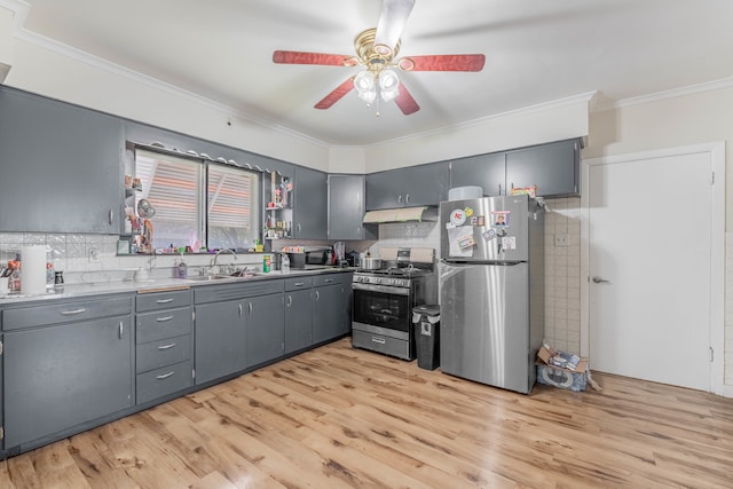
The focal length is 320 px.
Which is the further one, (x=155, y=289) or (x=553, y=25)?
(x=155, y=289)

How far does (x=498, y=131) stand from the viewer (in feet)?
11.5

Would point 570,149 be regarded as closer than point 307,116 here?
Yes

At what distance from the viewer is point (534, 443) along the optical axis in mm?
2078

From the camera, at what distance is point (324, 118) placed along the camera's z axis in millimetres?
3670

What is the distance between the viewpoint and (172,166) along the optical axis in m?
3.26

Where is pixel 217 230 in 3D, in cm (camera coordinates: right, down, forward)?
(-169, -16, 363)

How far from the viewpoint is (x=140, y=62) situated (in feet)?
8.39

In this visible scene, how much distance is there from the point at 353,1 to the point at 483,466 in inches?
111

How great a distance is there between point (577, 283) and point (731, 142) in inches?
66.2

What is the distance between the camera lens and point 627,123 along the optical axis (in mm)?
3133

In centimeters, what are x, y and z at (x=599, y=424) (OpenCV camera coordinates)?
(167, 129, 230)

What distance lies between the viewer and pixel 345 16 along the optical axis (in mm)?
2016

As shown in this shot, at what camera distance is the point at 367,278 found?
3.88 m

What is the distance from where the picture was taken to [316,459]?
1.93 meters

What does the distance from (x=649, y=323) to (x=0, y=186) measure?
5275 millimetres

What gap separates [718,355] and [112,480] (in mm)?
4521

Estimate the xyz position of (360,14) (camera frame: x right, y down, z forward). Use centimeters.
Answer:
(-4, -143, 199)

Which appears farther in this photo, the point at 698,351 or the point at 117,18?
the point at 698,351

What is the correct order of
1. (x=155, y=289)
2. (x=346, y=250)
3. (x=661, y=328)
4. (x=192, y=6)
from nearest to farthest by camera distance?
1. (x=192, y=6)
2. (x=155, y=289)
3. (x=661, y=328)
4. (x=346, y=250)

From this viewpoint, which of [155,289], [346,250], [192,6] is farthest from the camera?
[346,250]

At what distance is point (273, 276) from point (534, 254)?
2.56 m

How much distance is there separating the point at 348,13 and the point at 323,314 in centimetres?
305
